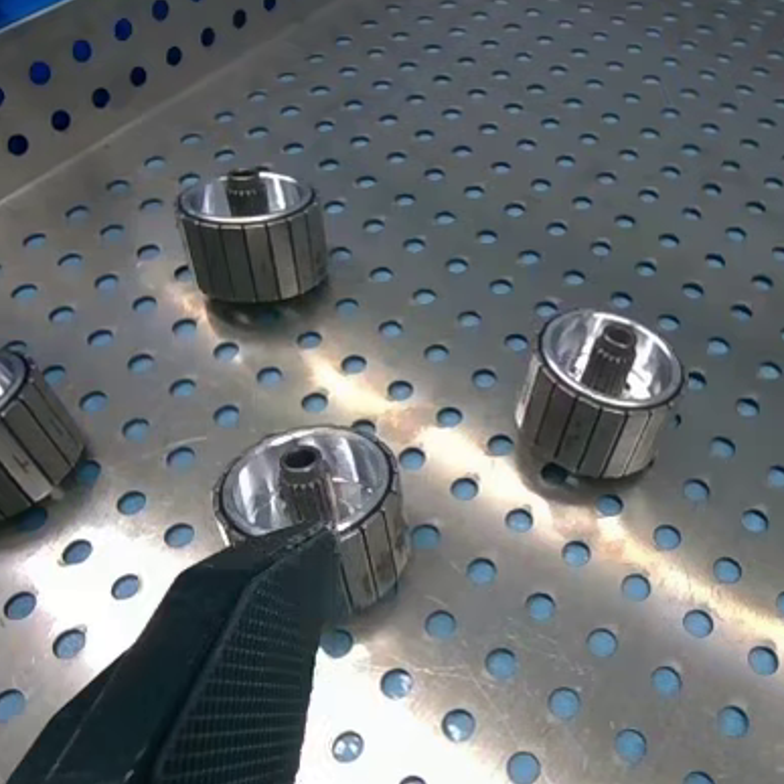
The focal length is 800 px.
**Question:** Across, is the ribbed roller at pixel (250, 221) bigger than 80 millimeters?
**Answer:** no

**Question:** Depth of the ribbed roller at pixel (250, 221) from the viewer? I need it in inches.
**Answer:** approx. 8.0 inches

